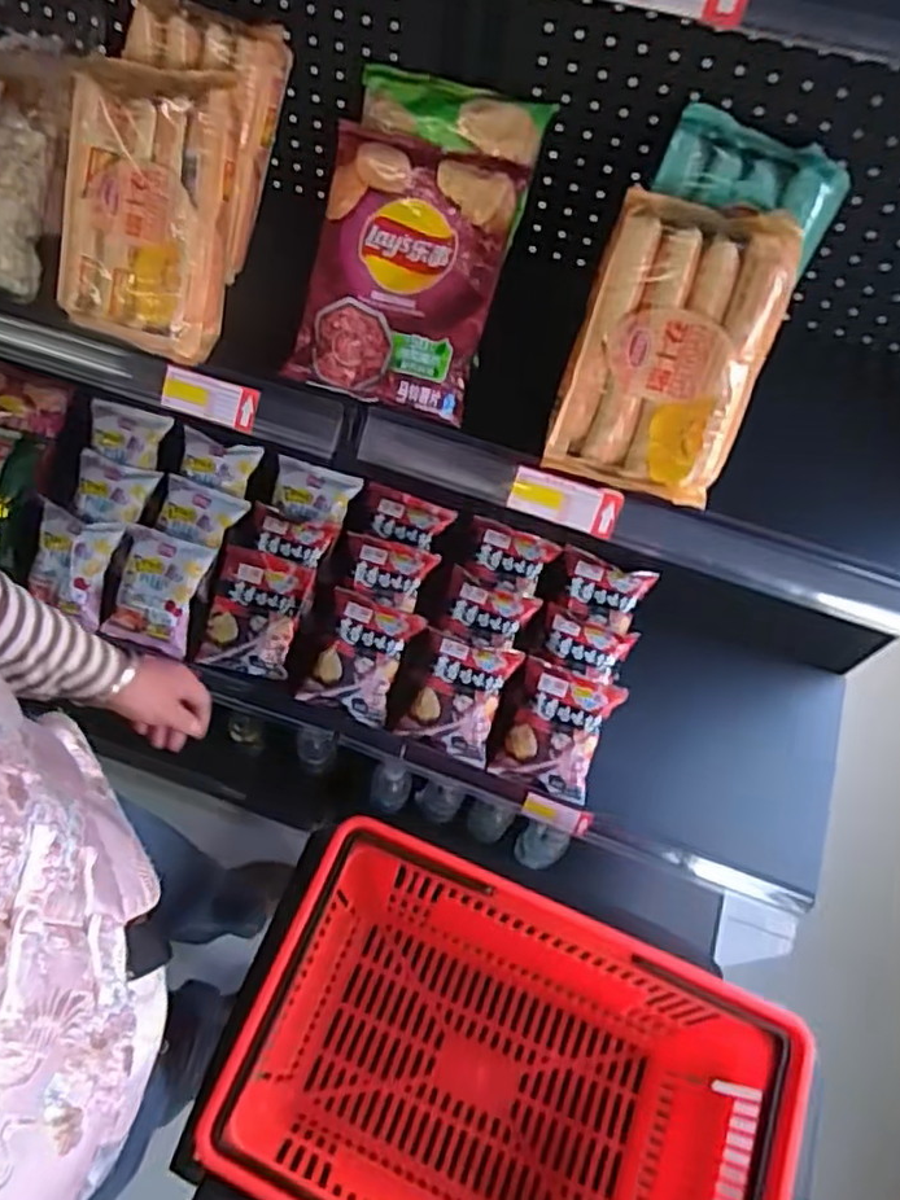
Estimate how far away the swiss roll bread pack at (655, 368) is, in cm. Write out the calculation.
Endpoints: (720, 210), (626, 491)
Real size ≈ 23.1 cm
Apparent size = √((720 - 626)² + (491 - 210)²) = 296 px
Focal length ≈ 800 px
Depth = focal length × real size / apparent size = 800 × 23.1 / 296 = 62.4 cm
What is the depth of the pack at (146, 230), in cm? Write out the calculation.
Endpoints: (161, 68), (140, 350)
Real size ≈ 24.8 cm
Apparent size = √((161 - 140)² + (350 - 68)²) = 283 px
Depth = focal length × real size / apparent size = 800 × 24.8 / 283 = 70.1 cm
